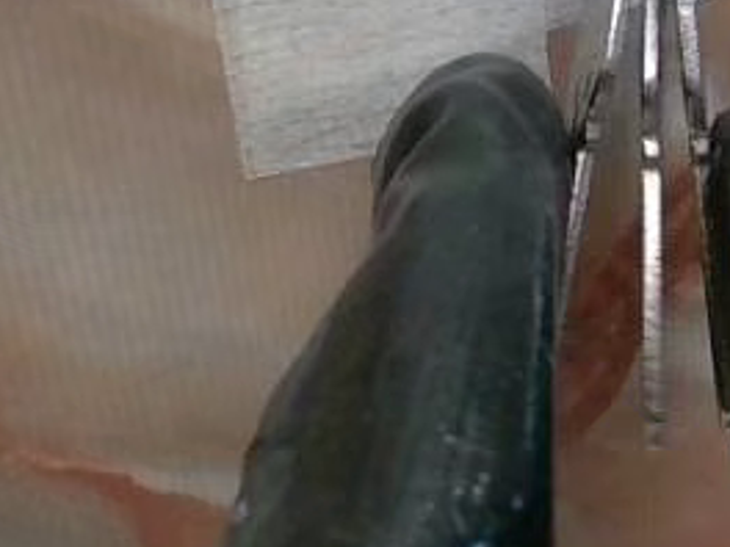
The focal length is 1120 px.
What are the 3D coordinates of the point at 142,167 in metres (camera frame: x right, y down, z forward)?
(-0.022, -0.011, 0.113)

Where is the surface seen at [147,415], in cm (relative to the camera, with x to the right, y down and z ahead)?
(-2.2, 1.4, 12.4)

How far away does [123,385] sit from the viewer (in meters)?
0.122

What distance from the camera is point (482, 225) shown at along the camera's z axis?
80mm

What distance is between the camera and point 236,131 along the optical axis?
113 mm

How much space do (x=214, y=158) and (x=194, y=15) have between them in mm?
15

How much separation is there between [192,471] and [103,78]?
4.5 centimetres

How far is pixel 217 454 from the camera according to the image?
0.420 ft

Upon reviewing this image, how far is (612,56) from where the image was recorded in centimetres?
11.7

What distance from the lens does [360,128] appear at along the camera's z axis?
11.5 cm

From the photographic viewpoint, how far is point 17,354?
11.8 centimetres

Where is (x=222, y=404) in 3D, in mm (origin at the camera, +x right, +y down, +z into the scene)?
(-15, 14, 126)

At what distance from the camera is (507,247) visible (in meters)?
0.075

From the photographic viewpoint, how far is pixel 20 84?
10.7 cm
